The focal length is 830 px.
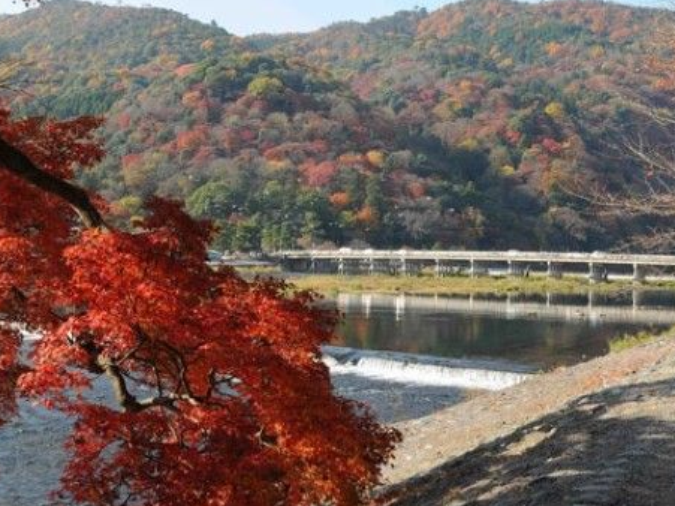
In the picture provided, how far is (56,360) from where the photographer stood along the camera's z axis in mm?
6811

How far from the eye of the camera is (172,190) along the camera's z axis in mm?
78104

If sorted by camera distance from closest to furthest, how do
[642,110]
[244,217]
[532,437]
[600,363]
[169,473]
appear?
[169,473] < [642,110] < [532,437] < [600,363] < [244,217]

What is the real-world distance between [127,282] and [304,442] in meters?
2.56

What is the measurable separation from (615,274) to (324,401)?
73.8 meters

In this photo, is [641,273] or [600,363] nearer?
[600,363]

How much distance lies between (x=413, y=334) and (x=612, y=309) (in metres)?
17.1

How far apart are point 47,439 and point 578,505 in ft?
42.7

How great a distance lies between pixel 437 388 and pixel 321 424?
16.3 m

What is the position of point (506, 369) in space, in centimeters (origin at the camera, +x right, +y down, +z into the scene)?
(515, 354, 2553)

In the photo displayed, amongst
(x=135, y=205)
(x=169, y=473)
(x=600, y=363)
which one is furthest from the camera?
(x=135, y=205)

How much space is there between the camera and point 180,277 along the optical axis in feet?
23.5

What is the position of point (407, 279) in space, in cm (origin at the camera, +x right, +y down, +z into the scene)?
(576, 215, 6843)

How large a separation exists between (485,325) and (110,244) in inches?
1324

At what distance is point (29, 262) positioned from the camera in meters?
6.97

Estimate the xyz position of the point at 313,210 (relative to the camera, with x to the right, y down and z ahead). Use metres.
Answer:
(-2.29, -4.06, 79.08)

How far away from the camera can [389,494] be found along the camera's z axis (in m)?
11.6

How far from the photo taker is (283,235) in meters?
74.8

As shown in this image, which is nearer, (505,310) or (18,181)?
(18,181)

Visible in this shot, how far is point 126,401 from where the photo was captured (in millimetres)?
7961

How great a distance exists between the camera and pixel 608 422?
34.6ft

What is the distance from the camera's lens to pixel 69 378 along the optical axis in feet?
22.8
